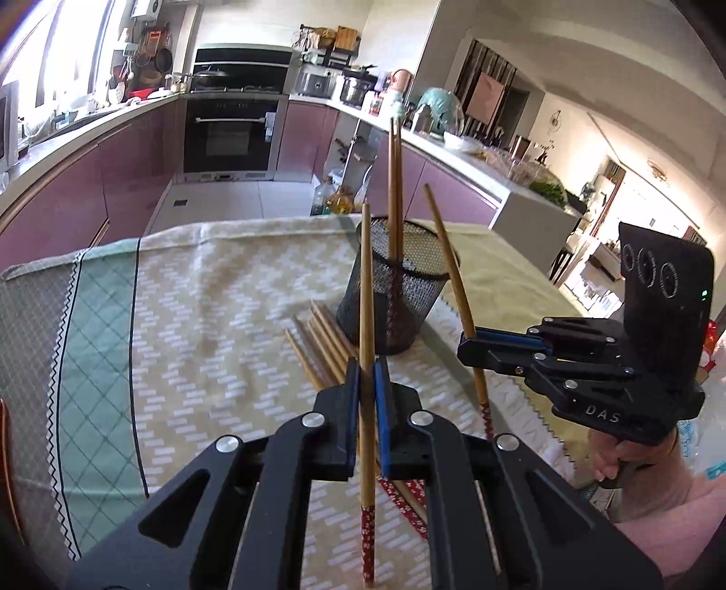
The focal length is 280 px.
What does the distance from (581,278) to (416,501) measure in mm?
4889

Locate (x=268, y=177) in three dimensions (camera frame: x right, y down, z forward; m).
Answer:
(-0.842, -1.011, 2.183)

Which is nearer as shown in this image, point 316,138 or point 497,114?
point 316,138

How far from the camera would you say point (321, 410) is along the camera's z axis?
87 mm

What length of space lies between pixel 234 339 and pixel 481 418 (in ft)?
0.753

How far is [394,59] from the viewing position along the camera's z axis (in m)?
1.530

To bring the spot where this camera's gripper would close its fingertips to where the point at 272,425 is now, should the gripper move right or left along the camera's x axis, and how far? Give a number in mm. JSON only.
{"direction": "left", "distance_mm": 66}

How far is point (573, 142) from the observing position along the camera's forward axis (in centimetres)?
360.3

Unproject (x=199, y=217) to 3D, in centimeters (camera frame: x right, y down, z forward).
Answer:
(-109.2, -50.0, 156.1)

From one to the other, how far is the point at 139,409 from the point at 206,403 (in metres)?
0.057

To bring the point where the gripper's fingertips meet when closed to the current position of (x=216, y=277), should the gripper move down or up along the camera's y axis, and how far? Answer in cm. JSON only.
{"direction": "up", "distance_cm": 5.1}

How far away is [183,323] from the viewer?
20.9cm

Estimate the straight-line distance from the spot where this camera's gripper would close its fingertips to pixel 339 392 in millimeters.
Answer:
36

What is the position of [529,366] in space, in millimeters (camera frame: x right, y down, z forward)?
(90, 40, 131)

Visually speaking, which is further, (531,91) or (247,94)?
(531,91)

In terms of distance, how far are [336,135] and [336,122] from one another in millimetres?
118

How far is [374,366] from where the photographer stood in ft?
0.386

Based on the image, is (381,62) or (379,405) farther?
(381,62)

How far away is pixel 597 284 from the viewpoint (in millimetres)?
3369

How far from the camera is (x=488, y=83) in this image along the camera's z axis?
2.638m

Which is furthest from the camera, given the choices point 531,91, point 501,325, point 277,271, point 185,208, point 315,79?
point 531,91

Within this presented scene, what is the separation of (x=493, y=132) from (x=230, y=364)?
14.305 feet

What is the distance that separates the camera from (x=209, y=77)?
1.456 m

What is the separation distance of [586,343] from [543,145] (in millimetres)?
5212

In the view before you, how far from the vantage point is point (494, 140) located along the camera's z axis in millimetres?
2307

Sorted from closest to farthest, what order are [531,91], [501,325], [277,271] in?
1. [277,271]
2. [501,325]
3. [531,91]

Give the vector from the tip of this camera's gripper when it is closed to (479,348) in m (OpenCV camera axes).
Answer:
(0.067, -0.003, 0.021)
